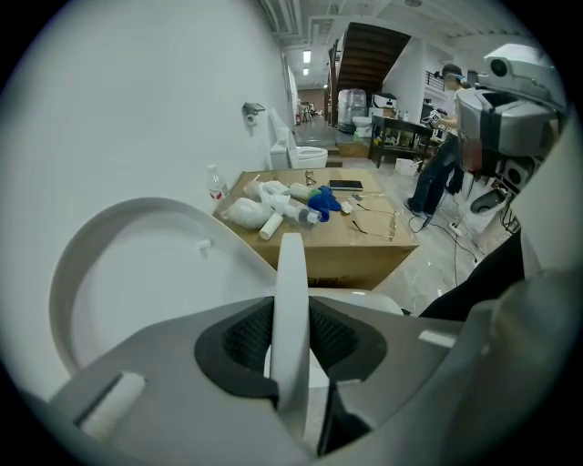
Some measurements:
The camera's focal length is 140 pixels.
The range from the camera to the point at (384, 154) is 202cm.
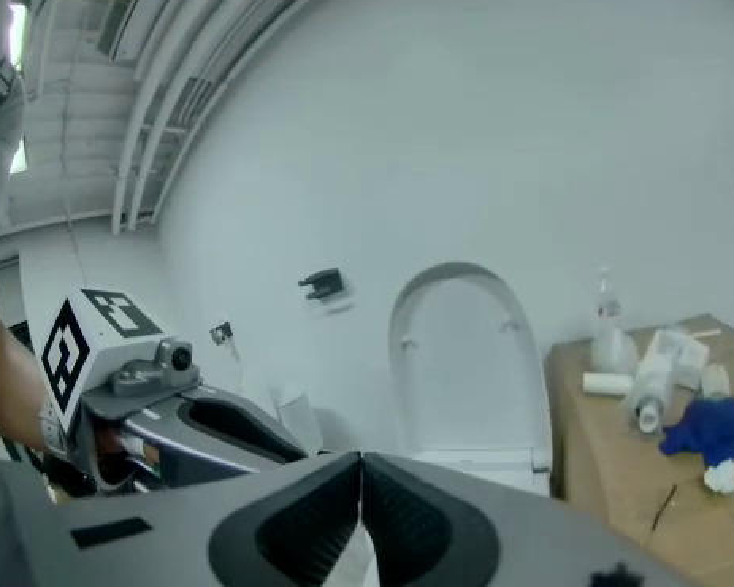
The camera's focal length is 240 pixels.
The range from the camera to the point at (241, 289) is 145cm.
